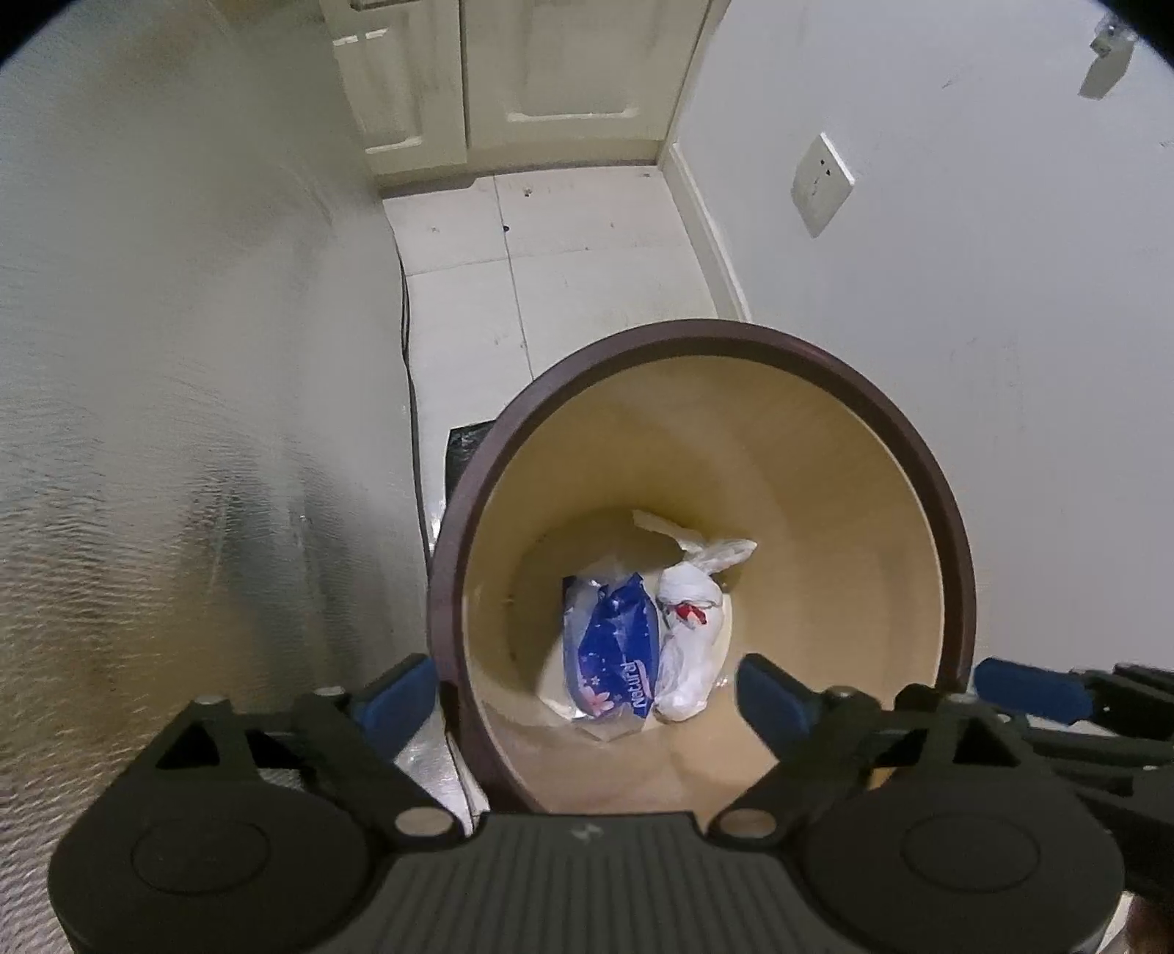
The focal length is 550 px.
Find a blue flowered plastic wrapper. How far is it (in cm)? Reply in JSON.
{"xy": [613, 646], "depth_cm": 41.4}
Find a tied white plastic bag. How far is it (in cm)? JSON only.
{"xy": [690, 624], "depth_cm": 42.4}
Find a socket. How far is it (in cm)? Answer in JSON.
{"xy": [822, 184], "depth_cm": 47.4}
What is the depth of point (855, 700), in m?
0.094
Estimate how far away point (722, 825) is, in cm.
6.0
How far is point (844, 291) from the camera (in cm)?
51.1
